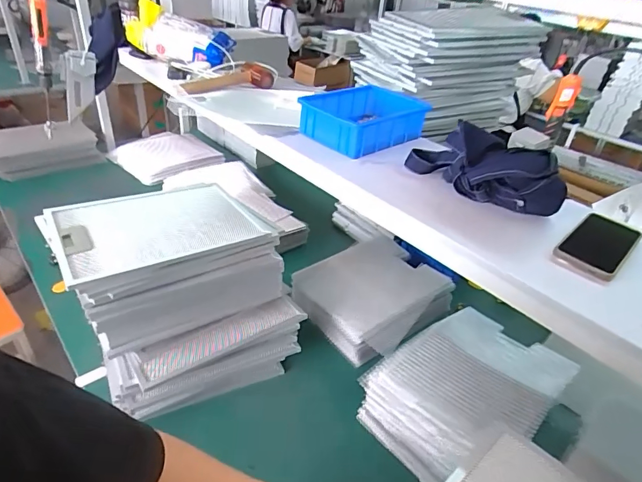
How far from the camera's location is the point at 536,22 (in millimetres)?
930

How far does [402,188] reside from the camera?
0.775m

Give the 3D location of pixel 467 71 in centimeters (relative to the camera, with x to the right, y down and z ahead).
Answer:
(33.7, -39.0, 98.3)

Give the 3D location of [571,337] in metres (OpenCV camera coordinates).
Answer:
(0.309, 0.119, 0.526)

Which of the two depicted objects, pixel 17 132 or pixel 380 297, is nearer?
pixel 380 297

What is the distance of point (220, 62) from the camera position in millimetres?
1199

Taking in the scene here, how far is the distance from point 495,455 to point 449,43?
0.816 m

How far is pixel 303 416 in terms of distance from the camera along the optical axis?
0.962m

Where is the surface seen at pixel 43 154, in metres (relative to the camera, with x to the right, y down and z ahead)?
(-1.051, -0.326, 1.611)

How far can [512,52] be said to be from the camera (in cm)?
97.7

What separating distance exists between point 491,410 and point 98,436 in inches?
24.28

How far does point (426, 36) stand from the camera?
3.112ft

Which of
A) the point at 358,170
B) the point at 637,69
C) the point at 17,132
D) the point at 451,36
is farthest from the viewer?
the point at 637,69

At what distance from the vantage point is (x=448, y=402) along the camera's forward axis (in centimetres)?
76.3

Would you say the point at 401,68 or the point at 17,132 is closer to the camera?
the point at 401,68

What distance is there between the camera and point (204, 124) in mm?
2003

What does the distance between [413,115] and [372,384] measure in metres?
0.540

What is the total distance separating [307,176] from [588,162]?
207.4cm

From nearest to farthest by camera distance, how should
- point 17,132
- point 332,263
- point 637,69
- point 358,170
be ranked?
point 358,170
point 332,263
point 17,132
point 637,69

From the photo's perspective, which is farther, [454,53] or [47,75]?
[47,75]

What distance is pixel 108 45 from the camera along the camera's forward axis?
148.8 centimetres

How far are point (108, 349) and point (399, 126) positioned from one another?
680 mm

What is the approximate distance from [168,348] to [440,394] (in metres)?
0.510
